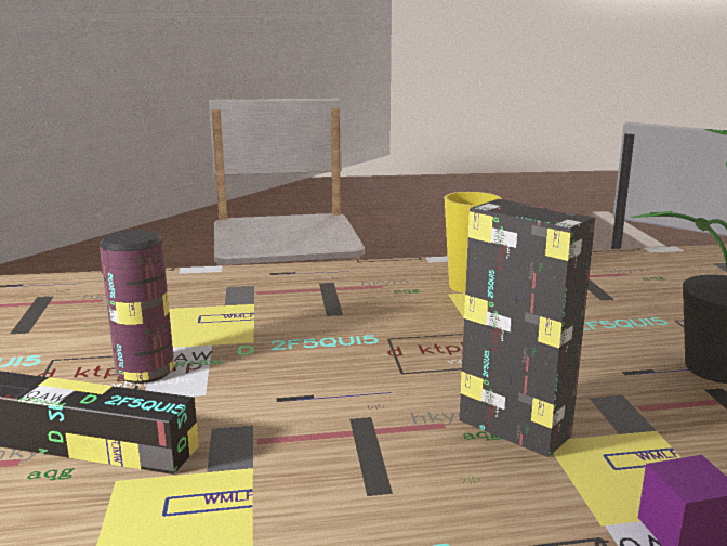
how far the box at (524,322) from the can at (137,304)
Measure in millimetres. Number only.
339
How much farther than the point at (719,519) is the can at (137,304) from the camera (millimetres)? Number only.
206
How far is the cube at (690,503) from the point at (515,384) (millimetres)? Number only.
162
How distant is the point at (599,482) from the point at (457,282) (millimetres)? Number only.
399
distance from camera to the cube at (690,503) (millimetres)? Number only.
450
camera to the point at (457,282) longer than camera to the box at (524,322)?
yes
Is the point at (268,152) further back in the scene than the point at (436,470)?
yes
